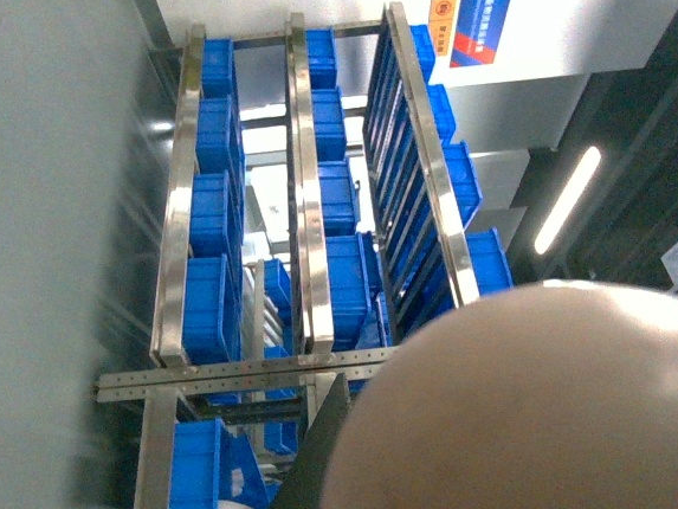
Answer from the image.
distance from camera to point column 400, row 469 (cm) ... 6.8
viewer distance to point column 214, row 324 (cm) ... 173.6
measured depth of point column 608, row 291 (cm) ... 7.5
